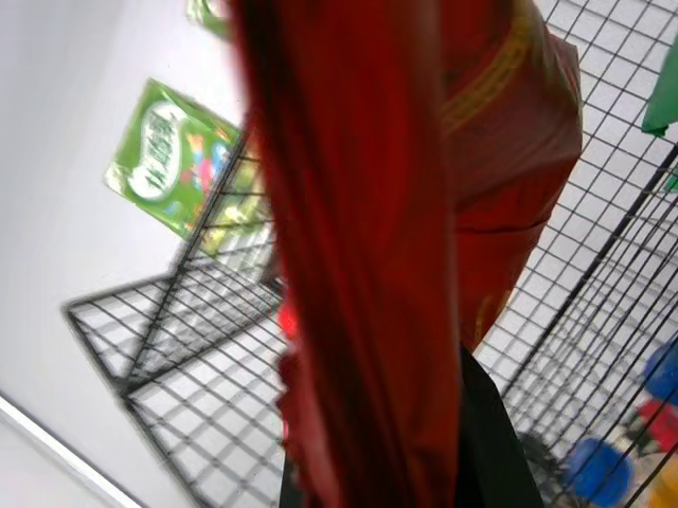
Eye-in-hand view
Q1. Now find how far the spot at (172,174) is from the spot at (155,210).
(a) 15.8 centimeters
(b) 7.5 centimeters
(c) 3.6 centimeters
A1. (b) 7.5 centimeters

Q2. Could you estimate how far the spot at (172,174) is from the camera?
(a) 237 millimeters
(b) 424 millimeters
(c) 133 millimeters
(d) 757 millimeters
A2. (d) 757 millimeters

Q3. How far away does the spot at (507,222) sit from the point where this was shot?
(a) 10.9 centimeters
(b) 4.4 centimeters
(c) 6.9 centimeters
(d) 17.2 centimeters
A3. (a) 10.9 centimeters

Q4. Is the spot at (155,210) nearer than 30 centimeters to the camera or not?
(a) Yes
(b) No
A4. (b) No

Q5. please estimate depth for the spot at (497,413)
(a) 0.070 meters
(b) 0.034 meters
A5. (a) 0.070 meters

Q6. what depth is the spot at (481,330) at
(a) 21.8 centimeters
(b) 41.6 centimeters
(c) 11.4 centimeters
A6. (c) 11.4 centimeters

